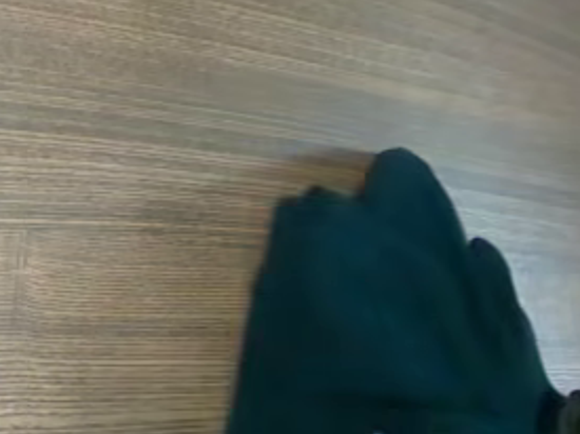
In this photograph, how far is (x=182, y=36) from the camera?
14.98 inches

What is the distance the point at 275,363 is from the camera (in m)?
0.355

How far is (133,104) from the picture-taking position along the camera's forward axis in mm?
360

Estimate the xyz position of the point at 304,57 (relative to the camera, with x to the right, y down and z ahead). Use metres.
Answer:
(0.008, -0.098, 0.421)

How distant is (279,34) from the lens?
41.4 centimetres

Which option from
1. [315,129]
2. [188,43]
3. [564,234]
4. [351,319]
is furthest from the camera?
[564,234]

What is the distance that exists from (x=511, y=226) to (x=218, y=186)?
0.221 metres

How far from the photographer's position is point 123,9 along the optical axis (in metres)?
0.365

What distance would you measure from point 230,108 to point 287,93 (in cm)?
4.0

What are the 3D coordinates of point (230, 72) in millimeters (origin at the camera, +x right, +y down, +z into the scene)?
(-35, -84, 393)

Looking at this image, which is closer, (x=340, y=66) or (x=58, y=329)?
(x=58, y=329)

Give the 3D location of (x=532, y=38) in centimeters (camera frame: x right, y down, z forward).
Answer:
(18.3, -13.6, 53.0)

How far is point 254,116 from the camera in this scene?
0.397 metres

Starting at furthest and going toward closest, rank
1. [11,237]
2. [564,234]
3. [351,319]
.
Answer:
1. [564,234]
2. [351,319]
3. [11,237]

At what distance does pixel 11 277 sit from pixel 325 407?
0.164 m

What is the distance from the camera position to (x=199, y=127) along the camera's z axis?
14.86 inches

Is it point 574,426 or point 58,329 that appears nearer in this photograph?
point 574,426

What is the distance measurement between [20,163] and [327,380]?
18.6 centimetres

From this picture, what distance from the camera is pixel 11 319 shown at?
0.313 m

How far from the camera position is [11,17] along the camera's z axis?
333mm

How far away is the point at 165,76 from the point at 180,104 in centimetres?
1.7

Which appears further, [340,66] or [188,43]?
[340,66]

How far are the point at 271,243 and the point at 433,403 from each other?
0.118m
